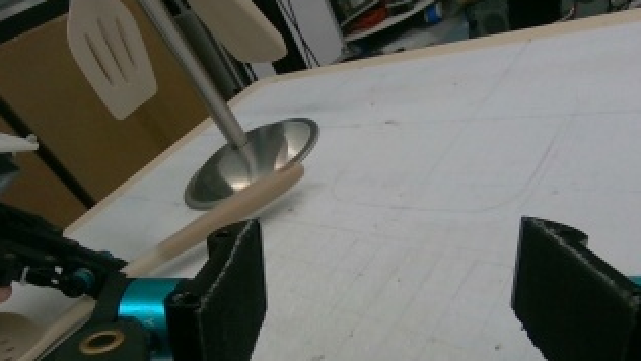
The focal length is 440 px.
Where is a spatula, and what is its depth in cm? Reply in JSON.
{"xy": [104, 35], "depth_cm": 37.1}
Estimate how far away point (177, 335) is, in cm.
6.9
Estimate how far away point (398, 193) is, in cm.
28.6
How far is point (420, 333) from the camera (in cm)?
19.7
